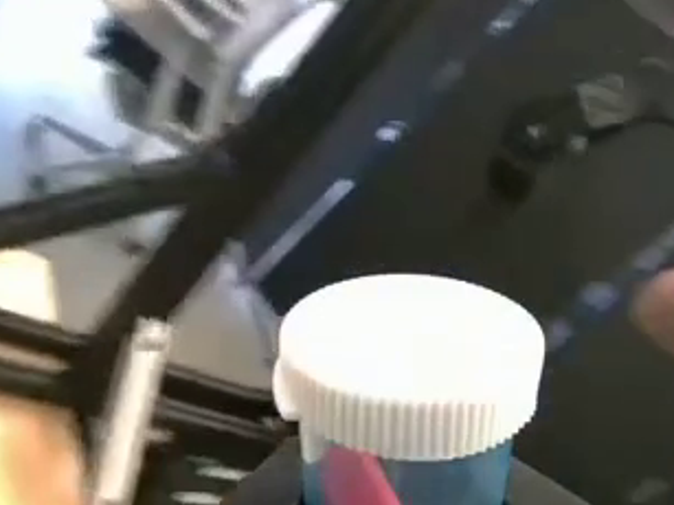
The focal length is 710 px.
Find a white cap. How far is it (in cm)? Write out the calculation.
Pixel: (411, 350)
Edges: (279, 350), (538, 383)
Size in pixels = sqrt((538 - 279)^2 + (383 - 350)^2) = 261 px
Actual size ≈ 2.5 cm
Depth = focal length * actual size / size in pixels = 710 * 2.5 / 261 = 6.8 cm
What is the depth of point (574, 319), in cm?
215.7
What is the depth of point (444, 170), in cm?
251.7
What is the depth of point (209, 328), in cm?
251.6
